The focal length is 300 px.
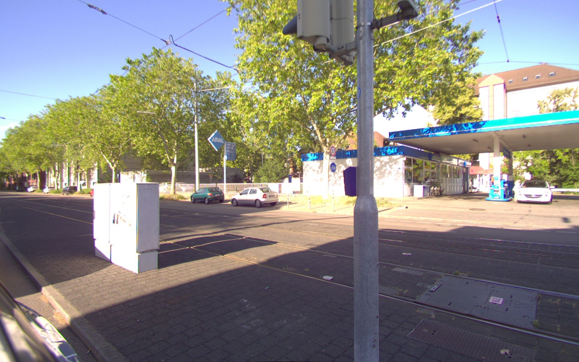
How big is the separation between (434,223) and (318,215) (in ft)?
18.9

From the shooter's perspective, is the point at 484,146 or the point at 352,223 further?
the point at 484,146

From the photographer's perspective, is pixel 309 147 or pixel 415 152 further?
pixel 309 147

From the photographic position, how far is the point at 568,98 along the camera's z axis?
46924 mm

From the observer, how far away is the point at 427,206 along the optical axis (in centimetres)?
1794

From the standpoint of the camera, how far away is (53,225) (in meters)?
10.9

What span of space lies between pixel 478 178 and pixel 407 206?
37.5 meters

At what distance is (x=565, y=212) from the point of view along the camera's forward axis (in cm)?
1397

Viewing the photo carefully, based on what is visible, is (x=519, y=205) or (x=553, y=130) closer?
(x=519, y=205)

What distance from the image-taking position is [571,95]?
137 feet

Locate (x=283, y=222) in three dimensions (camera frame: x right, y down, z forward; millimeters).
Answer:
(-52, 1510, 11070)

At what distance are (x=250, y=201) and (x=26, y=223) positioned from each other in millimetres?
12600

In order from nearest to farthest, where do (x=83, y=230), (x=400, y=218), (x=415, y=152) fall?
(x=83, y=230) < (x=400, y=218) < (x=415, y=152)

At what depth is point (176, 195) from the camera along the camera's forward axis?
106ft

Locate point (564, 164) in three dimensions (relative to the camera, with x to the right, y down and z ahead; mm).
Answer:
(37992, -2013, 40832)

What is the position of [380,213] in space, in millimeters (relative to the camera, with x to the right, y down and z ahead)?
(5109, 1732, 16055)

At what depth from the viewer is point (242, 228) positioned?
31.2ft

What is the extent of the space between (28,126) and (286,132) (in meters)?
61.8

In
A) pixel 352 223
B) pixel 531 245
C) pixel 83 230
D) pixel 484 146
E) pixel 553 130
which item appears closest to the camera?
pixel 531 245

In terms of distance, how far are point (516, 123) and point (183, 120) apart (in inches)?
1296

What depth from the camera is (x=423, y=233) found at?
8397mm

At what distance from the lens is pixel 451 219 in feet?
44.3

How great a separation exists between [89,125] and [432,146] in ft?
134
